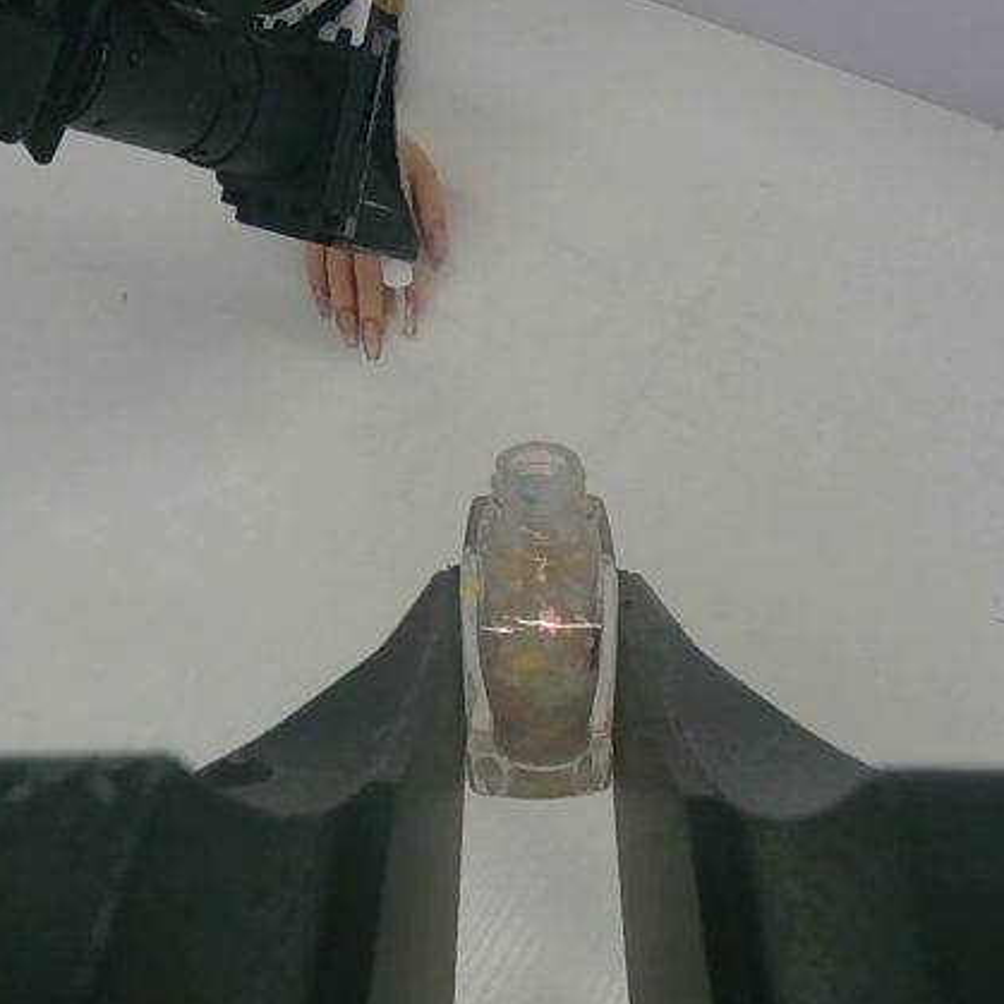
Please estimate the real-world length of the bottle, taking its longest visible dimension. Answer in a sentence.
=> End to end, the bottle spans about 4.8cm.
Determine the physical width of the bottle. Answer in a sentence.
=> The true width of the bottle is 1.9cm.
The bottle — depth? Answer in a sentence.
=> From the viewpoint of this photo, the bottle is 12.1cm away.
